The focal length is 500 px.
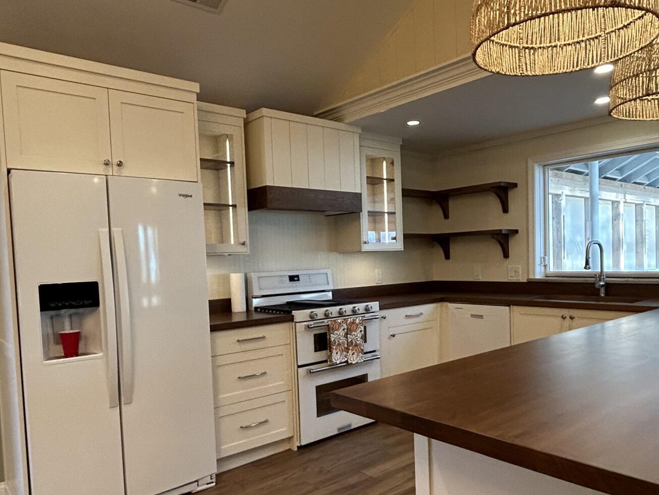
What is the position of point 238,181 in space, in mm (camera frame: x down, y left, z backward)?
(-431, 581, -3501)

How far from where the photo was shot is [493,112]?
358cm

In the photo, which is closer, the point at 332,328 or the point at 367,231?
the point at 332,328

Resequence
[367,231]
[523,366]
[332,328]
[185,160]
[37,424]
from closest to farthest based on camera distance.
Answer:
1. [523,366]
2. [37,424]
3. [185,160]
4. [332,328]
5. [367,231]

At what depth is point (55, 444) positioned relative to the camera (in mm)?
2405

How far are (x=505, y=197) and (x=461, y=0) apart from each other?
1.81 m

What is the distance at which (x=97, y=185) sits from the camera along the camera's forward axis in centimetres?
256

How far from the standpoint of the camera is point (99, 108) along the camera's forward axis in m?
2.61

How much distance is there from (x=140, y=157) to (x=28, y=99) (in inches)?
20.0

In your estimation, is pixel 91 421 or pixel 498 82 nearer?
pixel 91 421

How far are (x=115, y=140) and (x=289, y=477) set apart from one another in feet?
6.68

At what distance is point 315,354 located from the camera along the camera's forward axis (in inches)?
132

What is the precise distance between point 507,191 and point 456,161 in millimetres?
676

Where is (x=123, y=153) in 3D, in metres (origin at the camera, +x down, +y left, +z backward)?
(-0.45, 1.00, -2.67)

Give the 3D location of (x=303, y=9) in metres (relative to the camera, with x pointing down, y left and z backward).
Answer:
(-1.40, 0.13, -3.13)

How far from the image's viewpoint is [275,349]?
3.26 m

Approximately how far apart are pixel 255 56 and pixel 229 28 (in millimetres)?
282

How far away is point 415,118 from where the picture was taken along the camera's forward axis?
12.4 ft

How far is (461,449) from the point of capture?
1.28 meters

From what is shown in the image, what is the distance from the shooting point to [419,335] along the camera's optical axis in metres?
4.03

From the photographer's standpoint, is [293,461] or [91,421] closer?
[91,421]

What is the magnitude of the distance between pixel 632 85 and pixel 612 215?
240 centimetres

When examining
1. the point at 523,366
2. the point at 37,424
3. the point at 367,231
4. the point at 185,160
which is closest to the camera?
the point at 523,366
